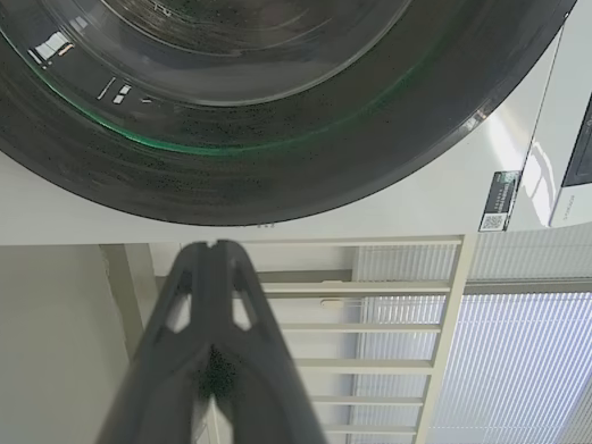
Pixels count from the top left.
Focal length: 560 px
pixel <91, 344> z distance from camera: 142.1 centimeters
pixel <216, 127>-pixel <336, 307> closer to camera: Pixel <216, 127>
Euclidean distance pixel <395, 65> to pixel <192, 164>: 16.2 centimeters
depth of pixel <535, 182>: 50.6 centimeters
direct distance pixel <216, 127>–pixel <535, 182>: 28.3 centimeters
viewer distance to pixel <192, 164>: 40.9 centimeters
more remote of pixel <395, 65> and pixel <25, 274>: Pixel <25, 274>
